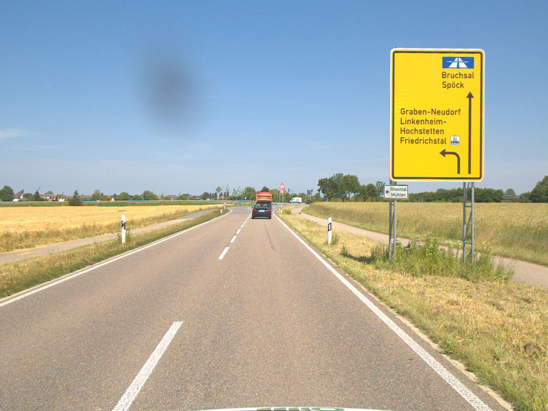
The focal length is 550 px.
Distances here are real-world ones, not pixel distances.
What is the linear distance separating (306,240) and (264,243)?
228 cm

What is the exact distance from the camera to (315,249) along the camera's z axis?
734 inches

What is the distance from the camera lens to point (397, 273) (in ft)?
40.2

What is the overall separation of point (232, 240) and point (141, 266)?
9160 mm

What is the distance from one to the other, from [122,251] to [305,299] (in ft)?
32.7

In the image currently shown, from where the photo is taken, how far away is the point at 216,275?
11.8m

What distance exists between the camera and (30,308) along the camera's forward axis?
26.8 ft

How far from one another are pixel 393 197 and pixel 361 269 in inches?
77.3

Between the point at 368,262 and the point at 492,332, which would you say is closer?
the point at 492,332

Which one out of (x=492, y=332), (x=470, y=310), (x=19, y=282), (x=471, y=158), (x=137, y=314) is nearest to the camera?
(x=492, y=332)

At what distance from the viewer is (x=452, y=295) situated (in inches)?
369

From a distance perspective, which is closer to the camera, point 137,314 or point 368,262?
point 137,314

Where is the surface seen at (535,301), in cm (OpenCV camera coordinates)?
(467, 164, 989)

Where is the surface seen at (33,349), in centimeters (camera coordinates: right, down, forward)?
(-254, 145, 584)

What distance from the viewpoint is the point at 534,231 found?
2179cm

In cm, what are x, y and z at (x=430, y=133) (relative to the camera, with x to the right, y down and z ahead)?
(373, -165, 1325)

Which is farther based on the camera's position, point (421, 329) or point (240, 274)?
point (240, 274)

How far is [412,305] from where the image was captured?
7979 mm

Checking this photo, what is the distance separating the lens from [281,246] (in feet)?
64.5

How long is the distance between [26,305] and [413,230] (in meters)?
28.7

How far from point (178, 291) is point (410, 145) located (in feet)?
22.0

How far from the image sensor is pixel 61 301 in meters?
8.68

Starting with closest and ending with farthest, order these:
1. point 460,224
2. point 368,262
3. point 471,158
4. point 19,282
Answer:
point 19,282
point 471,158
point 368,262
point 460,224
